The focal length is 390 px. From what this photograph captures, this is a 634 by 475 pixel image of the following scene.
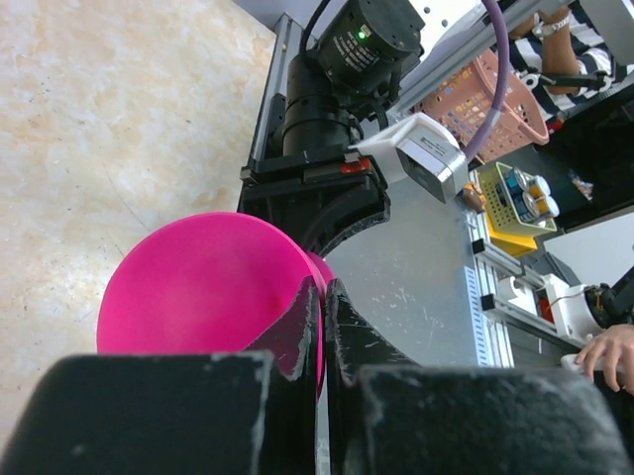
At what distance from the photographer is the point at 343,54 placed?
0.28m

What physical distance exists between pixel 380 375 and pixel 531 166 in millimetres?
4020

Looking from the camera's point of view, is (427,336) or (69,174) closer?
(69,174)

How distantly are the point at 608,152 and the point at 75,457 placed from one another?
4.59 meters

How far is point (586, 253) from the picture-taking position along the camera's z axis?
3264 millimetres

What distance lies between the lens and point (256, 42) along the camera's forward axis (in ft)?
2.01

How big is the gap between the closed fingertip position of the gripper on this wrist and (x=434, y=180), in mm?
133

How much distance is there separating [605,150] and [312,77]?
14.327 ft

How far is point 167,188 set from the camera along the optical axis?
0.41 meters

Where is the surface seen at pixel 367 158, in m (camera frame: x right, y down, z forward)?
(0.030, -0.053, 0.259)

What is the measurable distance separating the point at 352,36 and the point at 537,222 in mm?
1124

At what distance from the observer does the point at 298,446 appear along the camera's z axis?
63mm

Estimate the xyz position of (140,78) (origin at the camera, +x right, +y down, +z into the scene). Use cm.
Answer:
(-21.1, -18.5, 44.5)

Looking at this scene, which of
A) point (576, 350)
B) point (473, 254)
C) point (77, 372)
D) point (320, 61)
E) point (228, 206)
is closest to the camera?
point (77, 372)

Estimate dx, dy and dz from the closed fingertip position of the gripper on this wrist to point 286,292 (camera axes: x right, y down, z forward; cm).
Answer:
(-1.7, 0.5, 2.4)

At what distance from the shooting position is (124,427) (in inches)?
1.20

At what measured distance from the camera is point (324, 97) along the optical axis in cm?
30.2

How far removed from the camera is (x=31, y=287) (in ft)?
0.99

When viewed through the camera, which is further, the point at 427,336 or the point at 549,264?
the point at 549,264

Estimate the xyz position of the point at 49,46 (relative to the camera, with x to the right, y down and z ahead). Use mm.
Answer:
(-278, -196, 389)

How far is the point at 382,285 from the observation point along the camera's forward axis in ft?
1.88

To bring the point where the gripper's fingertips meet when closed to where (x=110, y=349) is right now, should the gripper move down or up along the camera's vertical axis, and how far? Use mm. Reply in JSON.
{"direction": "down", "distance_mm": 25}

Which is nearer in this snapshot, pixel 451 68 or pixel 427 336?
pixel 427 336

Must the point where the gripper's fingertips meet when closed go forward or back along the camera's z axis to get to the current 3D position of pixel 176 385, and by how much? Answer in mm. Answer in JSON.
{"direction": "back", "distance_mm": 117}

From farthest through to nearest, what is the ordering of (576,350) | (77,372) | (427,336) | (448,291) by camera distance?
(576,350) → (448,291) → (427,336) → (77,372)

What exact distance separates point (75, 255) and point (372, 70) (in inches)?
11.44

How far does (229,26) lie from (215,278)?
54.5 cm
